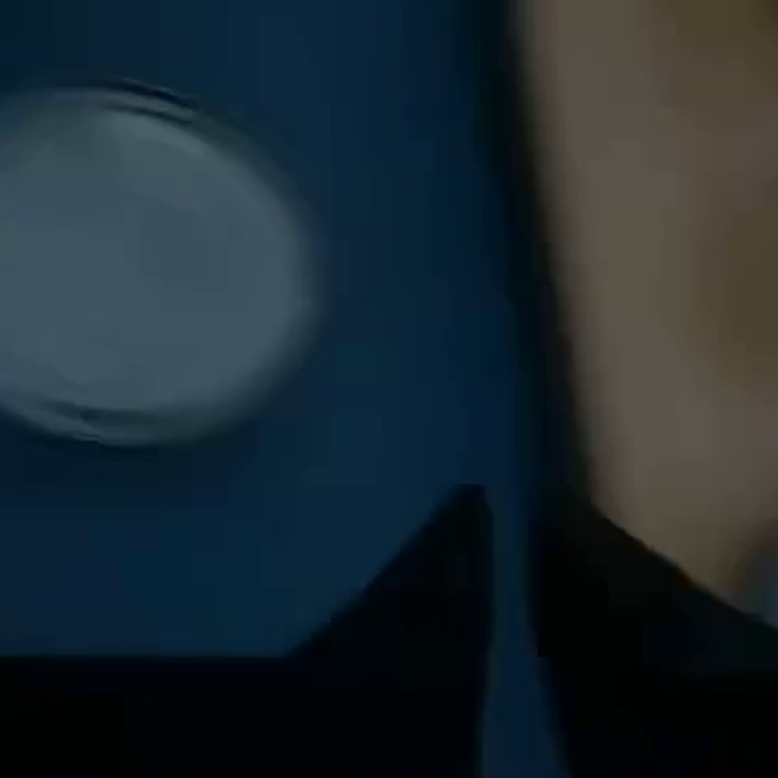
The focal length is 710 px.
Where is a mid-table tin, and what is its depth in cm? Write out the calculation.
Location: (98, 258)
Opposite edges: (104, 87), (104, 444)
Apparent size = 444 - 87 = 357 px
Actual size ≈ 8.6 cm
Depth = focal length * actual size / apparent size = 710 * 8.6 / 357 = 17.1 cm
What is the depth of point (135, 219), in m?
0.167
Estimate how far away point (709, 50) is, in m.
0.237
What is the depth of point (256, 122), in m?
0.216
